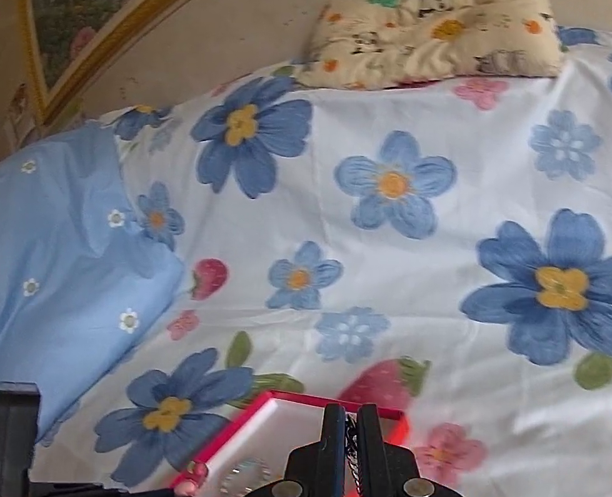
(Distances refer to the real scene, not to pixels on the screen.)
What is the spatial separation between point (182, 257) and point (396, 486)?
0.851m

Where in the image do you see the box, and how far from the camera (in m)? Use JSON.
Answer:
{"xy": [274, 403], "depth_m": 0.484}

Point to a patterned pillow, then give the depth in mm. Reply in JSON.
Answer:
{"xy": [431, 35], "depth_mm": 553}

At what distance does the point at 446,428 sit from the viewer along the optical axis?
1.101 ft

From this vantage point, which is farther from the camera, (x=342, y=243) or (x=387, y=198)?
(x=342, y=243)

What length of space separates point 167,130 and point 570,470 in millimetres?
943

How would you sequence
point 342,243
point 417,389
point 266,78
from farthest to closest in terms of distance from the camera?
1. point 266,78
2. point 342,243
3. point 417,389

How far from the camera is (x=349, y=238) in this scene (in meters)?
0.633

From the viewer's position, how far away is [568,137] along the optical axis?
0.452 m

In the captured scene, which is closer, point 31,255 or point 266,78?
point 266,78

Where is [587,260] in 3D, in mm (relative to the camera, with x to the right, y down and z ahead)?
(396, 1, 441)

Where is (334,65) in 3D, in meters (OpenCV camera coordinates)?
(0.041, -0.319, 0.611)

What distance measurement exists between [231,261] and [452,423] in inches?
21.65

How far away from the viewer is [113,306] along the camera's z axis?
2.390 feet

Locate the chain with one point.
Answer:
[351, 451]

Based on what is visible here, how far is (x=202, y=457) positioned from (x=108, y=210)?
72.6cm

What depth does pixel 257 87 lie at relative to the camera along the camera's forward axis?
694 millimetres

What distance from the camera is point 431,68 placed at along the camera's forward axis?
0.540 metres

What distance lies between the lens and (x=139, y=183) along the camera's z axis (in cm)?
88.0

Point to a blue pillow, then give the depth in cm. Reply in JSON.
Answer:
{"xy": [25, 273], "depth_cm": 74.6}

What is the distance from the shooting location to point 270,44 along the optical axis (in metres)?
0.825
